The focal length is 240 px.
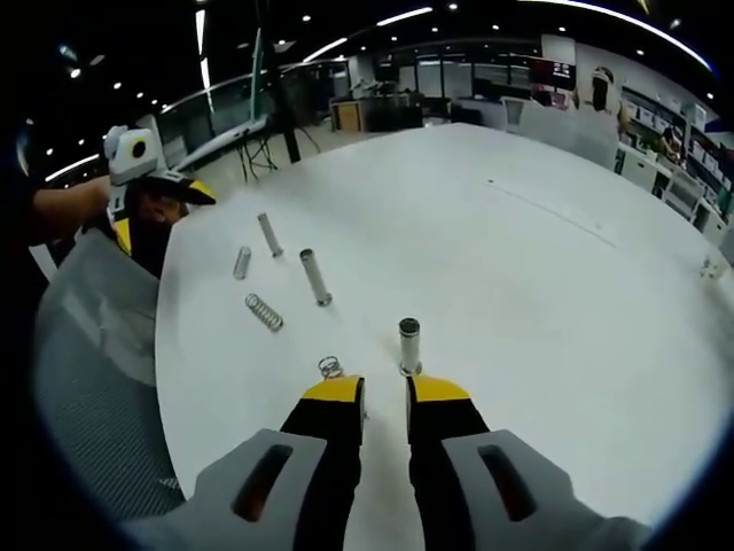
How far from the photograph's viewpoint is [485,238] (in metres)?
0.276

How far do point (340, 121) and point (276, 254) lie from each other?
5.461m

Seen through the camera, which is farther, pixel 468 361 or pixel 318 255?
pixel 318 255

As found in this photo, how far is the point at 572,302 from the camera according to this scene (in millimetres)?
186

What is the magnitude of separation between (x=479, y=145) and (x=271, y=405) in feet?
2.594

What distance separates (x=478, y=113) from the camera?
341.5 cm

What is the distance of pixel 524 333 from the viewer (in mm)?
174

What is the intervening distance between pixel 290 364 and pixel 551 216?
401 millimetres

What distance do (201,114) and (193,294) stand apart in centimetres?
574.9

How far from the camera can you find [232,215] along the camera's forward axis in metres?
0.431

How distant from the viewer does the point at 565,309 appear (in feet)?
0.596

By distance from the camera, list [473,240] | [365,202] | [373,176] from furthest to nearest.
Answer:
[373,176]
[365,202]
[473,240]

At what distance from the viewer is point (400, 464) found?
0.381 feet

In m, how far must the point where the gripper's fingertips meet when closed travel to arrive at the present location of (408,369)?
0.042

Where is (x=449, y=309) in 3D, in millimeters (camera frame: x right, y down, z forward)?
(64, 33, 206)

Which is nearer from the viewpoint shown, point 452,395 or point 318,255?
point 452,395

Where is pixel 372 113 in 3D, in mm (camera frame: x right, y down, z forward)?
(-85, -3341, 4371)

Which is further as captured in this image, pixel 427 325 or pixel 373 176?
pixel 373 176

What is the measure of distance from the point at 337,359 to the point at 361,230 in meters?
0.184

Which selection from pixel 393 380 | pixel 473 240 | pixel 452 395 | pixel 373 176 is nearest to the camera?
pixel 452 395

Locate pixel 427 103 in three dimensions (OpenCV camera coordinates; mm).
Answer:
(1113, -3657, 4331)

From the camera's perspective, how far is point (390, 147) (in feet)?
2.095

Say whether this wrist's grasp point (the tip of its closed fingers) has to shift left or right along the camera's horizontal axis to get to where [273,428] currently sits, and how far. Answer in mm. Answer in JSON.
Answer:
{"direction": "left", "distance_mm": 78}

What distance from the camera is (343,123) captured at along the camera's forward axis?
4.625 m

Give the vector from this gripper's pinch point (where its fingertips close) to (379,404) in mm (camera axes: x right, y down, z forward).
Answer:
(-2, 30, 25)

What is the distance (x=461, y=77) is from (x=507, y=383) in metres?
5.767

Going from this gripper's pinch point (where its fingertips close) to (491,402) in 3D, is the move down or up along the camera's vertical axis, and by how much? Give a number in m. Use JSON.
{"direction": "down", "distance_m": 0.029}
